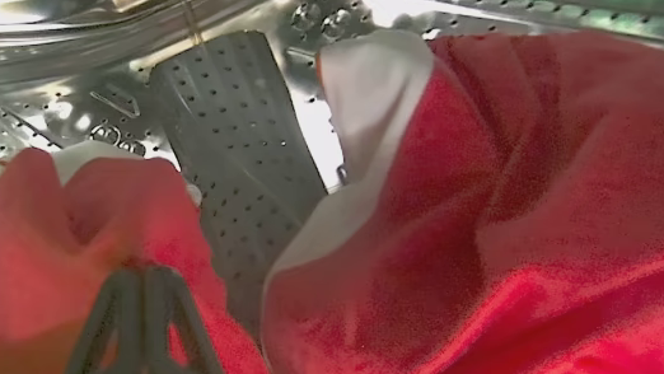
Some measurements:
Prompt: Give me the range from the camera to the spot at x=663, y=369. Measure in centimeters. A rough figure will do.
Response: Around 16 cm

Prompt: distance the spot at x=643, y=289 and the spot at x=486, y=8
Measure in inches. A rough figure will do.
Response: Around 8 in

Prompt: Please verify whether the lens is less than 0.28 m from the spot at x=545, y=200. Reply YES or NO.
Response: YES

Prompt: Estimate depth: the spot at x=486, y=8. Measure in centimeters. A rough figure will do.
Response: Around 33 cm

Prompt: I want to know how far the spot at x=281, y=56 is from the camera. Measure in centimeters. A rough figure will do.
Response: Around 33 cm

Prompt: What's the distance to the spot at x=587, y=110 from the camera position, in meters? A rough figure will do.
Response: Around 0.20 m

